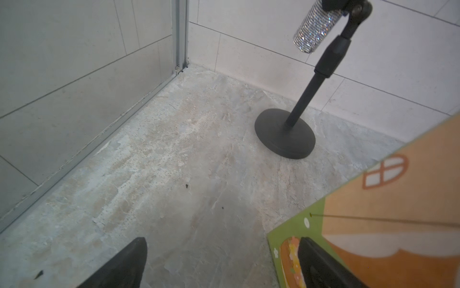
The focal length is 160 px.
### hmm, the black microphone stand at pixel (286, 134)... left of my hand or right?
right

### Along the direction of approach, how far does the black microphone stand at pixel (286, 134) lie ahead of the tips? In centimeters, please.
20.4 cm

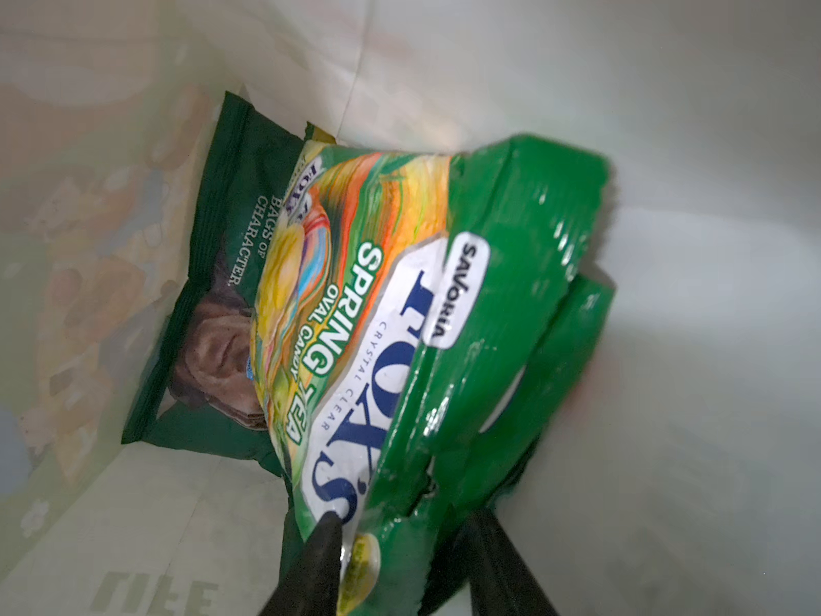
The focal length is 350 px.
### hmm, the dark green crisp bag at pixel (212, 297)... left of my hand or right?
left

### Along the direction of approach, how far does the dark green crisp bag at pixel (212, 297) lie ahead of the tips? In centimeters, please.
11.4 cm

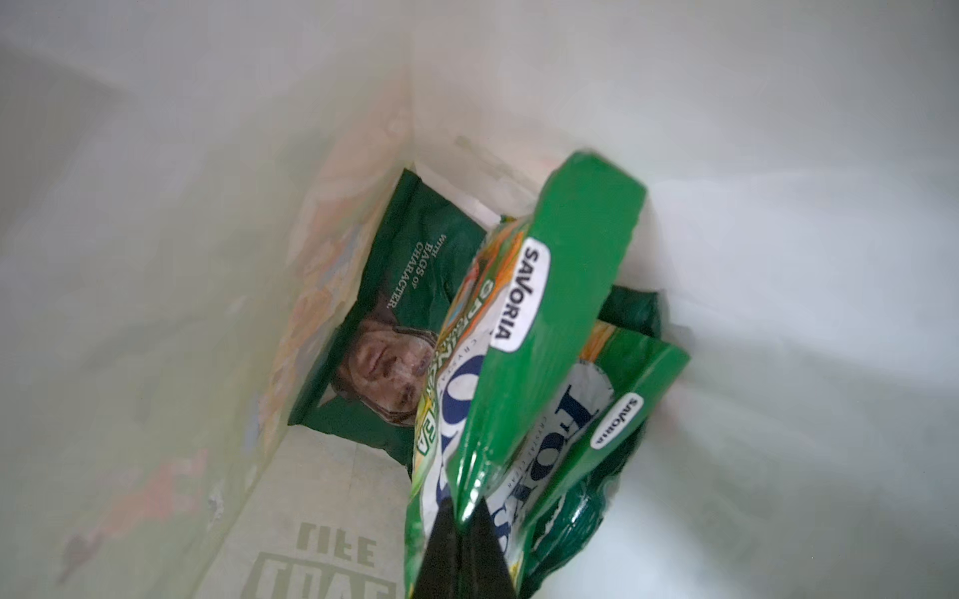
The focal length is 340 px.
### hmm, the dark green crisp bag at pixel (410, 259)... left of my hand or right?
left

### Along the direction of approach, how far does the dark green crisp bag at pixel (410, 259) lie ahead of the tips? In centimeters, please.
15.3 cm

